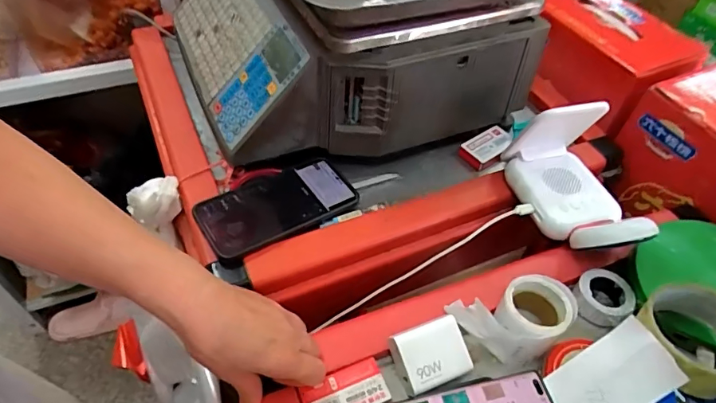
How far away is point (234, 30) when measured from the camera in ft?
1.821

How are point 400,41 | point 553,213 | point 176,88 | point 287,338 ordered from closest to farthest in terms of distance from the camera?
point 287,338 < point 400,41 < point 553,213 < point 176,88

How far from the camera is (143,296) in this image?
306 millimetres

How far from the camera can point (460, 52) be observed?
0.459 m

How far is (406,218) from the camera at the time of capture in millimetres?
489

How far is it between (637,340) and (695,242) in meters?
0.190

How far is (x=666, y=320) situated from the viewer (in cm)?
41.6

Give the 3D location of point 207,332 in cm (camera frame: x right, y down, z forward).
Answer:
(-10.0, 8.7, 31.7)

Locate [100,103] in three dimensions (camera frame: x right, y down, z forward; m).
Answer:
(-0.407, -0.154, 0.754)

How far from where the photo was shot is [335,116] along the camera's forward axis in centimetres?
49.4

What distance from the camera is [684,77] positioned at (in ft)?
1.852

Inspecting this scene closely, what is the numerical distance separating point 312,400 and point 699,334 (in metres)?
0.330

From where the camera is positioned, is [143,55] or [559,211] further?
[143,55]

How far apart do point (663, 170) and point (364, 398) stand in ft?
1.465

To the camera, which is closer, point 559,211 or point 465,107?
point 559,211

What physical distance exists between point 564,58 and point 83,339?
4.104ft

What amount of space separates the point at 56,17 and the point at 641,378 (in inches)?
38.81

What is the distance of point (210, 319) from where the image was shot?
1.044ft

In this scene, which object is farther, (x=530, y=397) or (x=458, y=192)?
(x=458, y=192)

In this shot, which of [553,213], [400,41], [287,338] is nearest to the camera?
[287,338]

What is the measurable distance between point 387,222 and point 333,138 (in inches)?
4.27

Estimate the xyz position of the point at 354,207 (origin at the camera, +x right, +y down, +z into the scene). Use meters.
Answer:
(-0.004, 0.006, 0.498)

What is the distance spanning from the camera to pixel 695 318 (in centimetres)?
40.9
